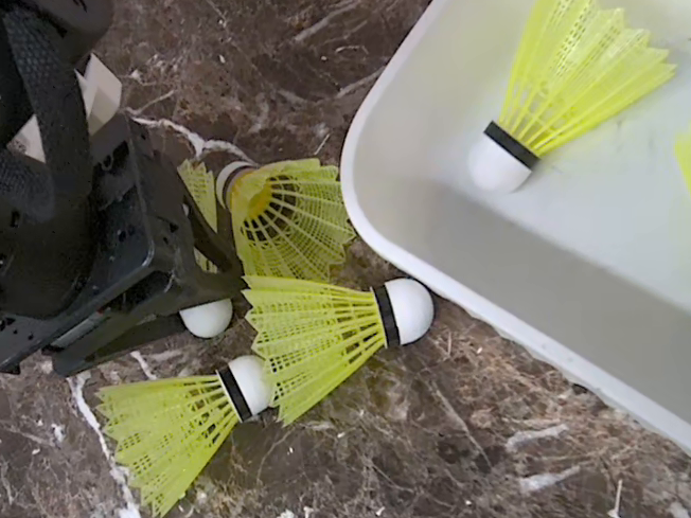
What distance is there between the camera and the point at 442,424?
0.307m

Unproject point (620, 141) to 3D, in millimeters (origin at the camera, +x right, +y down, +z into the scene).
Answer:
(114, -44, 326)

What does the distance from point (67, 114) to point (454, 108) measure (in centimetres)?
19.7

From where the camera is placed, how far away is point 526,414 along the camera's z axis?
0.972ft

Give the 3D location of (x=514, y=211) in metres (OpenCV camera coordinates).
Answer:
(0.072, -0.018, 0.331)

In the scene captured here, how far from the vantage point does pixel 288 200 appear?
1.159ft

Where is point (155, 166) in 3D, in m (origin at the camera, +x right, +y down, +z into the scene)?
(-0.078, -0.034, 0.283)

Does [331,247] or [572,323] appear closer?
[572,323]

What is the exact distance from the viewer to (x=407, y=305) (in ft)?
1.020

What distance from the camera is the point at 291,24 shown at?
435mm

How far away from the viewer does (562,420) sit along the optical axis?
29.0 cm

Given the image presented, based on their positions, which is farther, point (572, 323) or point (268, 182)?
point (268, 182)

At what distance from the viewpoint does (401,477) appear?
304 mm

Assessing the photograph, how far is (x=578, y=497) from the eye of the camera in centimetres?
27.7

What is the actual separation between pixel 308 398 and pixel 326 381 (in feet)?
0.035

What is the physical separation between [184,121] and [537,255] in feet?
0.762

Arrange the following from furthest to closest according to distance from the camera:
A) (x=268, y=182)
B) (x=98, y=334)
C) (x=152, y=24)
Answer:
1. (x=152, y=24)
2. (x=268, y=182)
3. (x=98, y=334)

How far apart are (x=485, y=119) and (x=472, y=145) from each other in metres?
0.013

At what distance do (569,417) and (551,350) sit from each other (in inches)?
2.65

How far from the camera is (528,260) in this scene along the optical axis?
31.9 centimetres

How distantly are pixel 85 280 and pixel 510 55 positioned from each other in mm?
214

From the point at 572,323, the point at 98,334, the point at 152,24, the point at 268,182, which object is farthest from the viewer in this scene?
the point at 152,24

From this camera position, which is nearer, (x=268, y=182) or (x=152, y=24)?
(x=268, y=182)
